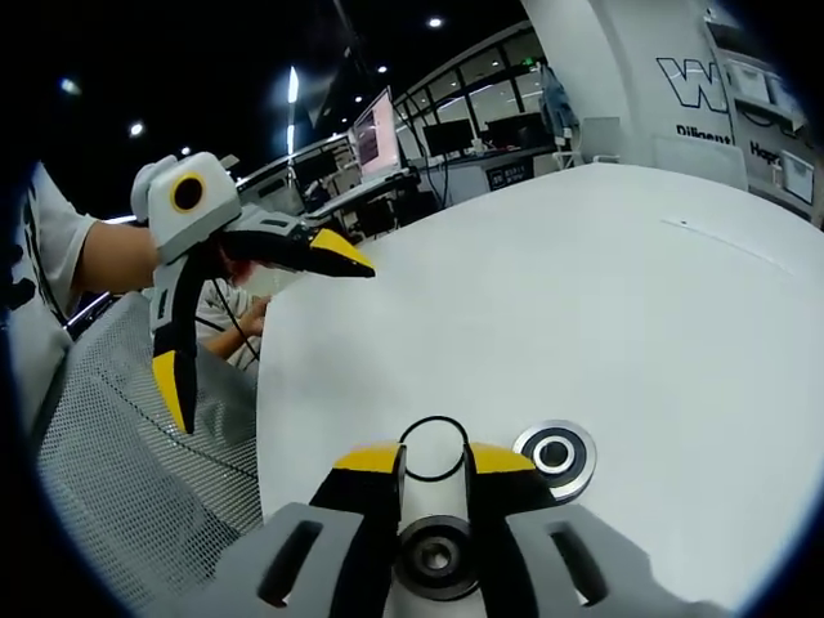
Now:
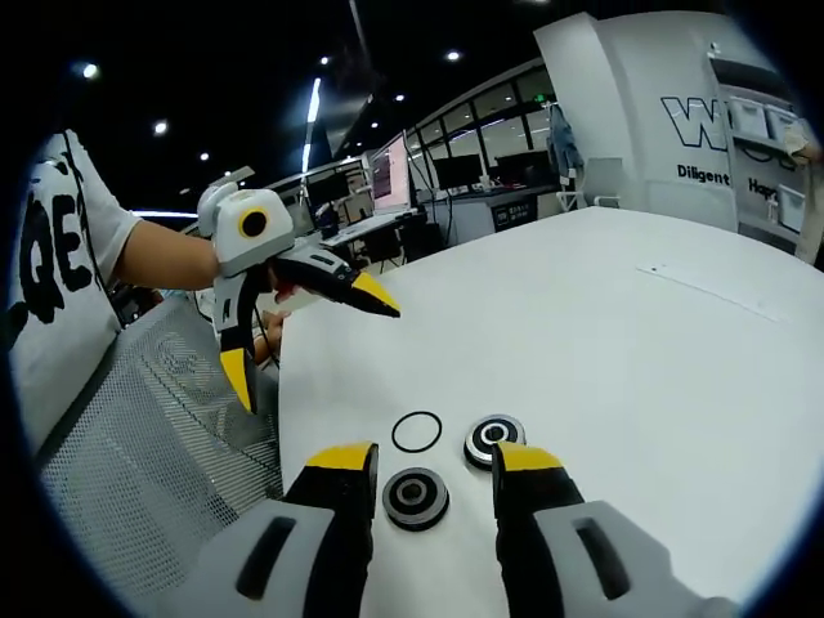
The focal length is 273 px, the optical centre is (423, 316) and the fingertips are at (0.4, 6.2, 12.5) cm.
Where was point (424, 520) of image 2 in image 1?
[452, 595]
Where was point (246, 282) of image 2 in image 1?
[187, 266]
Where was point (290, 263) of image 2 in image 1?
[239, 234]
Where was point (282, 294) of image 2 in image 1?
[240, 275]
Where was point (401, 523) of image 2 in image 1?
[422, 594]
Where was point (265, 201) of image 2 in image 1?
[200, 164]
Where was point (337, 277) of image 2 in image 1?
[293, 238]
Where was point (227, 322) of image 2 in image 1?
[161, 319]
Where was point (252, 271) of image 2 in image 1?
[195, 251]
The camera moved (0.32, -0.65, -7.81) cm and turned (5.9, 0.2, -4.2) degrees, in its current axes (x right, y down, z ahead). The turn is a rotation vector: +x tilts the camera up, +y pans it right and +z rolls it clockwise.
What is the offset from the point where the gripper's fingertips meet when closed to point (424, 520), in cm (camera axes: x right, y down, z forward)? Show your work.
In image 1: (452, 595)
Lens distortion: too large to triangulate
Depth by eye: about 13.0 cm
Right of the camera: about 0.0 cm
Down from the camera: about 12.3 cm
Offset = (right, down, depth) - fingertips = (0.0, 12.3, 13.0) - (0.4, 6.2, 12.5) = (-0.4, 6.1, 0.5) cm
Between the fingers? no
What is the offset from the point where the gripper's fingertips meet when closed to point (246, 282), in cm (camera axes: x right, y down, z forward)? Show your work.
In image 1: (187, 266)
Lens distortion: too large to triangulate
Depth by eye: about 20.5 cm
Right of the camera: about -15.8 cm
Down from the camera: about -3.0 cm
Offset = (right, down, depth) - fingertips = (-15.8, -3.0, 20.5) - (0.4, 6.2, 12.5) = (-16.2, -9.2, 8.0) cm
Between the fingers? no
